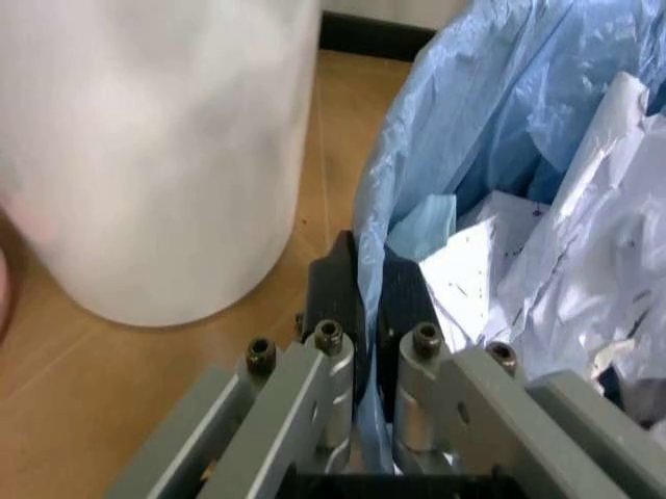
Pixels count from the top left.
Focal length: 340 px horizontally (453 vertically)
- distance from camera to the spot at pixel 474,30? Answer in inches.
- 5.8 in
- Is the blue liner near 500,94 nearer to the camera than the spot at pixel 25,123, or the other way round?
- The blue liner near 500,94
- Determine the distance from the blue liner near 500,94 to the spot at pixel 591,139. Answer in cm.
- 5.7 cm
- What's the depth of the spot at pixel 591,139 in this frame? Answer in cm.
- 18.3 cm
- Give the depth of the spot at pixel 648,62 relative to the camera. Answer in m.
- 0.170 m
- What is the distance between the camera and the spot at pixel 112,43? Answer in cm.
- 20.6 cm
